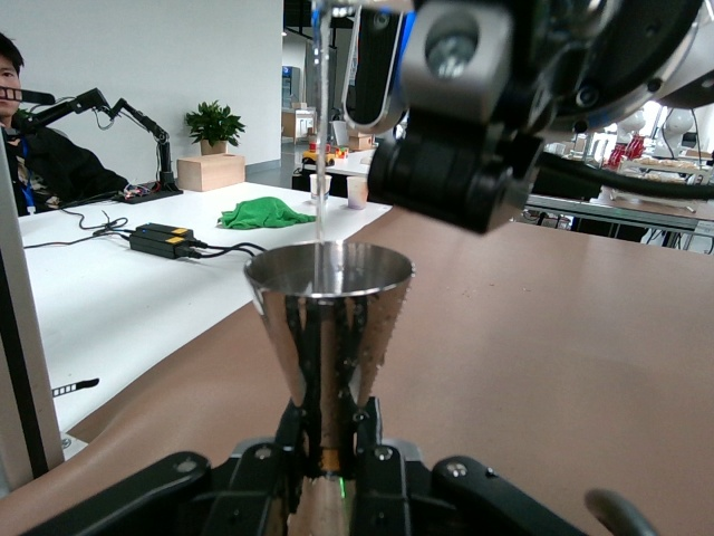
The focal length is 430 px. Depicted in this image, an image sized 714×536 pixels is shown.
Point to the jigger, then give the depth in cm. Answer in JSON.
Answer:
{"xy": [326, 335], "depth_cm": 10.7}

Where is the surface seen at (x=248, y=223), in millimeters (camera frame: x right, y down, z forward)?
(-266, -116, 1025)

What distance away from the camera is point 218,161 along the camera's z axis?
140.6cm

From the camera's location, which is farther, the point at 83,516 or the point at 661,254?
the point at 661,254

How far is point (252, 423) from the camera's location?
0.408m

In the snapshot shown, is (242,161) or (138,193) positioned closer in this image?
(138,193)

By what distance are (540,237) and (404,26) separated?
1.103 metres

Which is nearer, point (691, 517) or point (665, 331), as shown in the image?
point (691, 517)

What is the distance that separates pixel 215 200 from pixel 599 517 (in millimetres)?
1172

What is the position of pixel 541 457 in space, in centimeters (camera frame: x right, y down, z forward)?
(16.9, 17.2, 40.0)

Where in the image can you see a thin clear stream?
(321, 168)

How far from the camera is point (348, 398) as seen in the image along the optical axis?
121 mm

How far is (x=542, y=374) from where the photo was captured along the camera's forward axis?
0.534 m

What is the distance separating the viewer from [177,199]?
1.229 metres

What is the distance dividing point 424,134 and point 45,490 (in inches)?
13.93

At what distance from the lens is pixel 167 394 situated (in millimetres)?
426

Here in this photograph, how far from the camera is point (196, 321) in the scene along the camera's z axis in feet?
1.956

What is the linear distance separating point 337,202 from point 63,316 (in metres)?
0.902

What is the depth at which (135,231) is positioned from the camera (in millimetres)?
844
